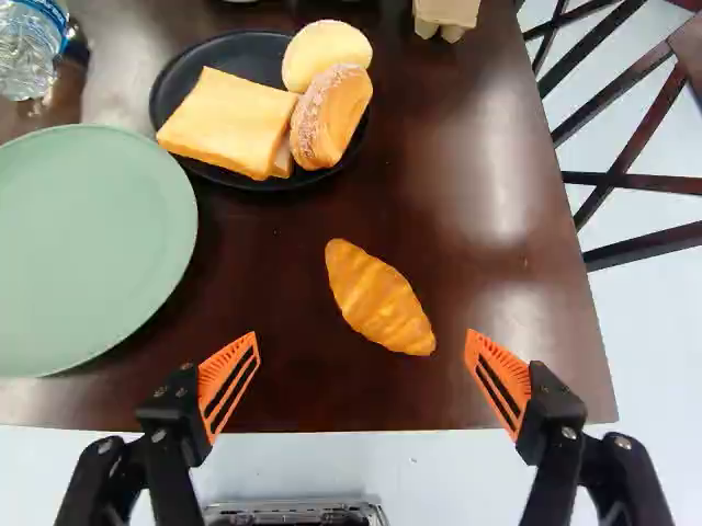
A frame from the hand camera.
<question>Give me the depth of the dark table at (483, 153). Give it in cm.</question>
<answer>35.5 cm</answer>
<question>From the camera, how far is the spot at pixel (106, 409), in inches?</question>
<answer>8.4 in</answer>
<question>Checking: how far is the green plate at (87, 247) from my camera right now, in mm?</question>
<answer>242 mm</answer>
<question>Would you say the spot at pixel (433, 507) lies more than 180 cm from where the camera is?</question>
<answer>no</answer>
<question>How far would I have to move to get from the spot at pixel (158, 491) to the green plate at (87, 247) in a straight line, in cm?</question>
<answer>26.7 cm</answer>
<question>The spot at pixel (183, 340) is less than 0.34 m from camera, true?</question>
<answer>yes</answer>
